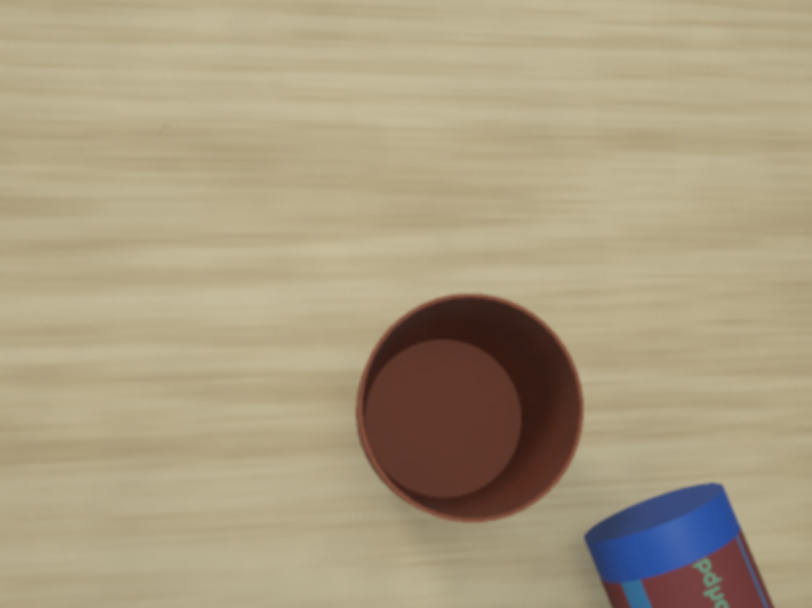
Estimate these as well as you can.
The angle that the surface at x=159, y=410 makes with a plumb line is 90 deg.
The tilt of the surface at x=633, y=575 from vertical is 38 deg.
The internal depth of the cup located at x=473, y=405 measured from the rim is 6 cm.
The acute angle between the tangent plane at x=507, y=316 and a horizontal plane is 88 deg.
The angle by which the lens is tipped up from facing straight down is 13 deg.
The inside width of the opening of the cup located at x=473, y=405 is 7 cm.
